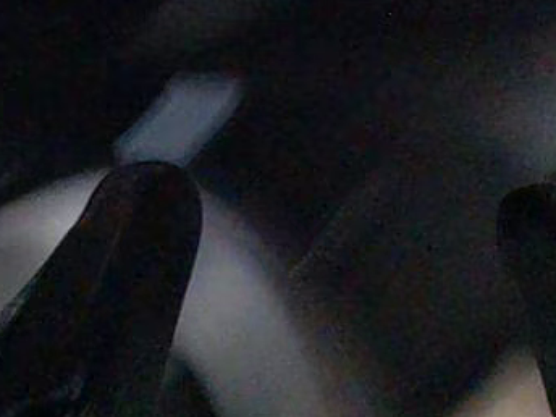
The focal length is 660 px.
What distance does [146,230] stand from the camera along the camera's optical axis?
0.269 ft

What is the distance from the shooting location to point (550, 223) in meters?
0.089

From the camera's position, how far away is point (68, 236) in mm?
83

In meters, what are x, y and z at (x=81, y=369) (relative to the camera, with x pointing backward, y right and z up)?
(-0.064, -0.018, -0.015)

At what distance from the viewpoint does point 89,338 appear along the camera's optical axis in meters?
0.066

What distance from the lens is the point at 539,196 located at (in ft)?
0.310

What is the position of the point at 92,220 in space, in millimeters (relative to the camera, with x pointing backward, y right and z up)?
(-83, -23, -1)

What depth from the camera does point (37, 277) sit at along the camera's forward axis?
0.077 m

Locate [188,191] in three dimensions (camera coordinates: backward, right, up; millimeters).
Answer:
(-102, -14, 3)

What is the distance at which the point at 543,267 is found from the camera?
0.303 ft

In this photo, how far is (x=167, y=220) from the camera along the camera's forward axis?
0.089 metres

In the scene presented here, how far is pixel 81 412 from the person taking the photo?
2.51 inches
